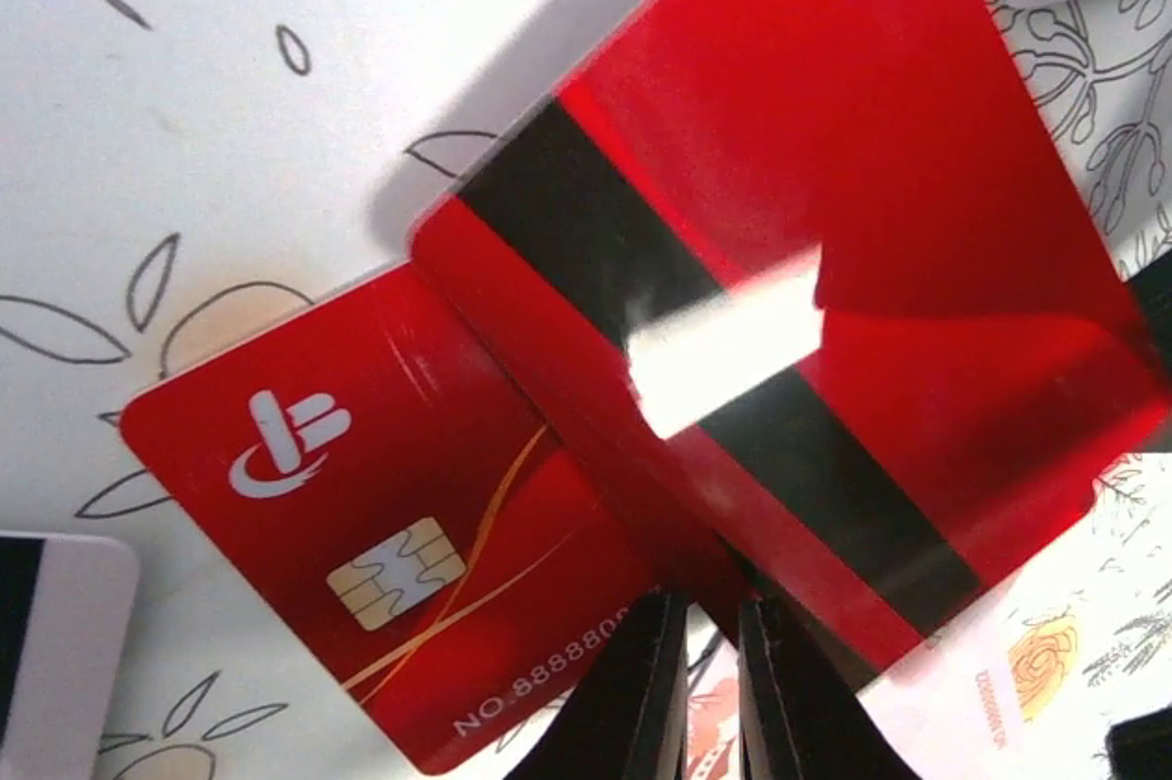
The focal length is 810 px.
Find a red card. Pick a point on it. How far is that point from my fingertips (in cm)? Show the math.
Where the fingertips would meet: pixel (715, 637), depth ≈ 9.5 cm
Red card: pixel (350, 446), depth ≈ 7.0 cm
Forward = object depth - fingertip depth = 7.0 - 9.5 = -2.5 cm
Right of the fingertips ≈ -3.3 cm
Down from the fingertips ≈ -2.6 cm
Total distance = √(forward² + right² + down²) = √((-2.5)² + (-3.3)² + (-2.6)²) = 4.9 cm
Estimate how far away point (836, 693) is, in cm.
6.7
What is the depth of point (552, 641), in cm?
8.9
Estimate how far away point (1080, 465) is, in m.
0.10
